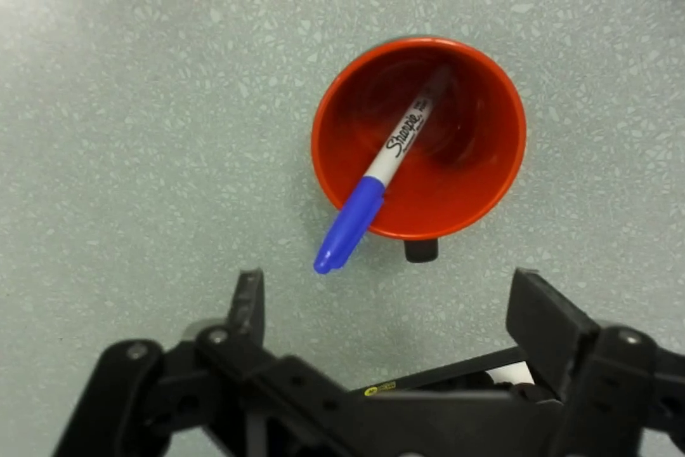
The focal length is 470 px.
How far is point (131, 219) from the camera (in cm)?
35.0
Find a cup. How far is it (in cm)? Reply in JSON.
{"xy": [457, 172], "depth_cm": 24.4}
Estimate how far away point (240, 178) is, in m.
0.319
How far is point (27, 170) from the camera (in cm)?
34.7
